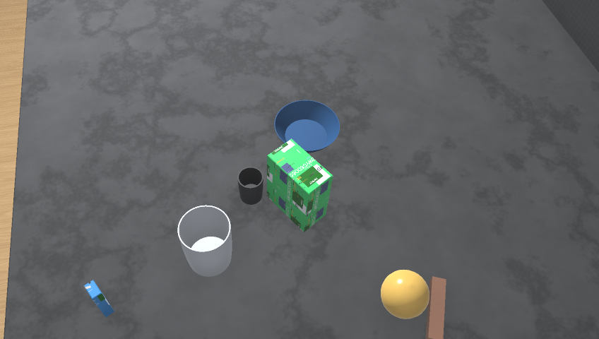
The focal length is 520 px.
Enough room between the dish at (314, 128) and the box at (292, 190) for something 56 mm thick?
no
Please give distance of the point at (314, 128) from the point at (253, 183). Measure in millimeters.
138
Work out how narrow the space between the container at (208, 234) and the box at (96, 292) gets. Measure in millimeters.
98
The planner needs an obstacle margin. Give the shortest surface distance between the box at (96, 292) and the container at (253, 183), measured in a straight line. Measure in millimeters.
207
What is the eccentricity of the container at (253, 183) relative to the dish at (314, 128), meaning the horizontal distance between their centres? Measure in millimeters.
131
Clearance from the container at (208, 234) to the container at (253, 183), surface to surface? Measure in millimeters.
58
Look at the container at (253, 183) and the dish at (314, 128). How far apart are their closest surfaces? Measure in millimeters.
66
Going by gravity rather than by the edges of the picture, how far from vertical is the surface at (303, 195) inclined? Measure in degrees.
1
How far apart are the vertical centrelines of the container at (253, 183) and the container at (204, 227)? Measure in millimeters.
105
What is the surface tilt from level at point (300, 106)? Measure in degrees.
60
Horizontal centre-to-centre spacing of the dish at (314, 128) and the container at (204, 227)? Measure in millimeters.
235
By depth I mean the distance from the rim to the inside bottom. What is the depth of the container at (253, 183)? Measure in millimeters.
38
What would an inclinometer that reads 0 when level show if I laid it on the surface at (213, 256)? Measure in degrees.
89
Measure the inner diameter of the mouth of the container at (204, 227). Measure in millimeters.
57
